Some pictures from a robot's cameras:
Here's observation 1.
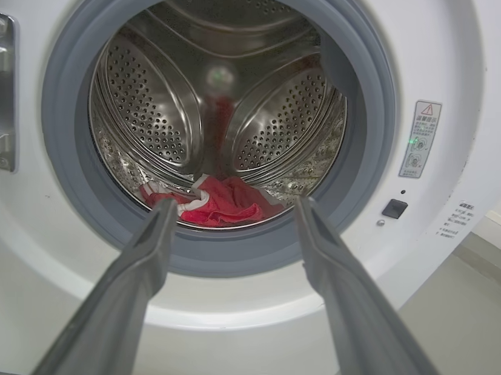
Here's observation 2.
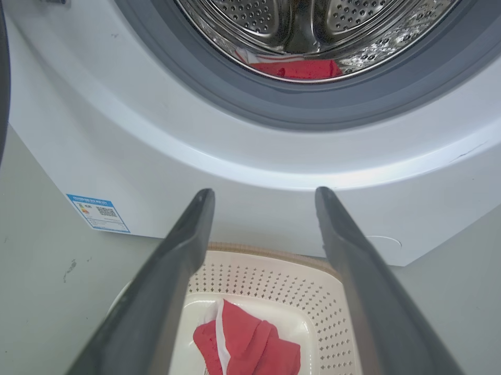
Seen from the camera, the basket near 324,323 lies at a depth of 0.41 m.
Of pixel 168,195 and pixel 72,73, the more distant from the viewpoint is pixel 168,195.
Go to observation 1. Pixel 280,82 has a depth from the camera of 0.65 m.
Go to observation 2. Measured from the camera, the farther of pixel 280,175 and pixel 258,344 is pixel 258,344.
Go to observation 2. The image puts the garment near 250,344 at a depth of 0.39 m.
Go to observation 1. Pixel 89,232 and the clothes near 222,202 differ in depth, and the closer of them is pixel 89,232.
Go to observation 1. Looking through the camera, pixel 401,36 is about 0.26 m away.
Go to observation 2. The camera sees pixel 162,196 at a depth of 0.38 m.
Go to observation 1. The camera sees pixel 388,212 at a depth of 0.36 m.
